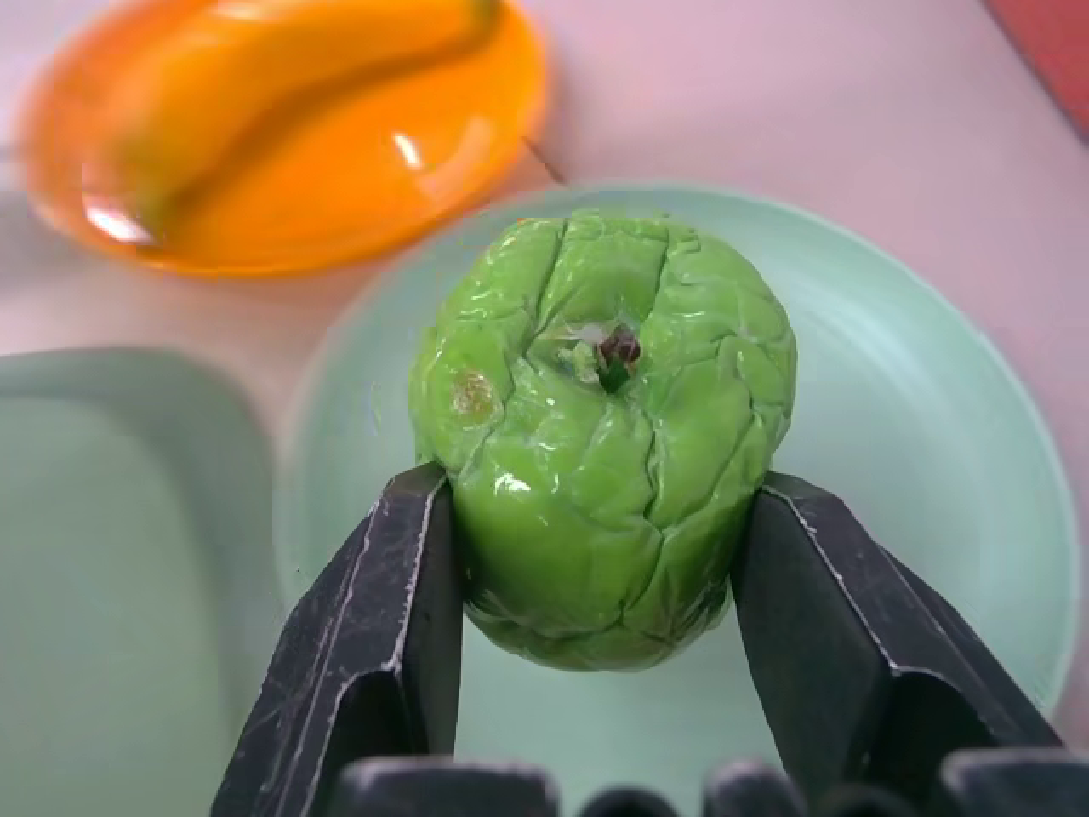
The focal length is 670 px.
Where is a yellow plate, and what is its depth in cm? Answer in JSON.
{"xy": [434, 164], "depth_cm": 24.9}
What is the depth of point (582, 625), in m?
0.080
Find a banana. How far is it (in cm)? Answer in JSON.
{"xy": [273, 68], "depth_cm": 25.4}
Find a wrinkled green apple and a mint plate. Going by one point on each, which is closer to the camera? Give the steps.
Wrinkled green apple: pixel (604, 434), depth ≈ 7.8 cm
Mint plate: pixel (917, 441), depth ≈ 18.7 cm
Depths: 7.8 < 18.7
Closer: wrinkled green apple
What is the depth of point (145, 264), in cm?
21.5
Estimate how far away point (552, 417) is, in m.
0.080
